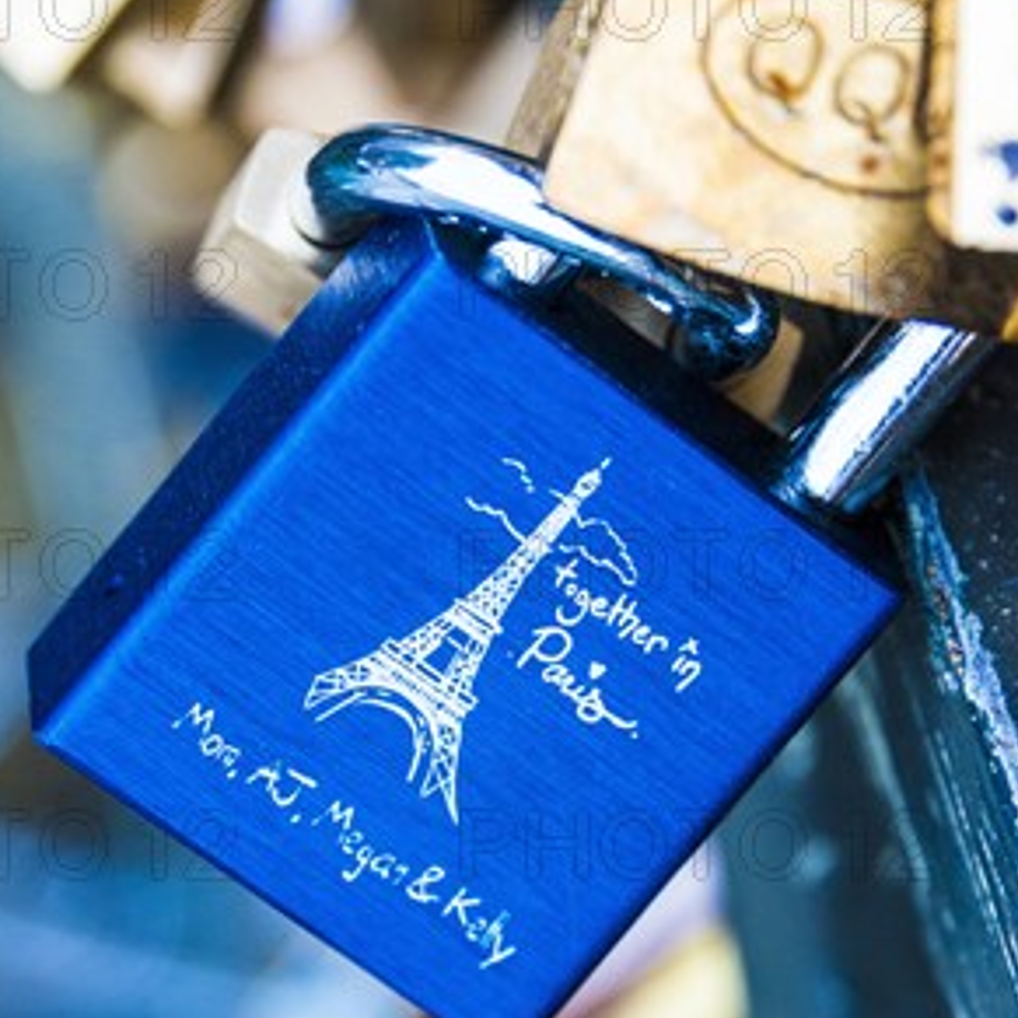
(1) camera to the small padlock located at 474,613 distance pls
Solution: 24.2 cm
